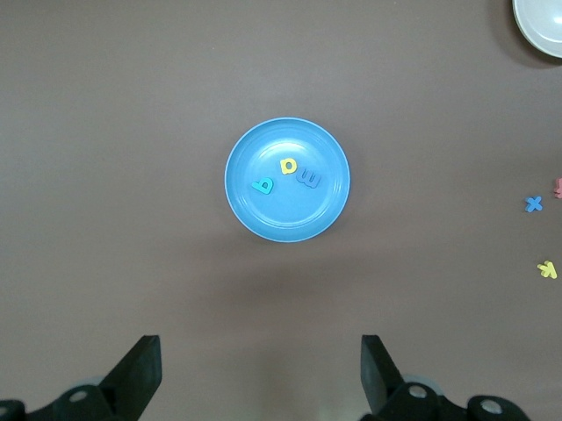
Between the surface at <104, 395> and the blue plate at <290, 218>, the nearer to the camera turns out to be the surface at <104, 395>.
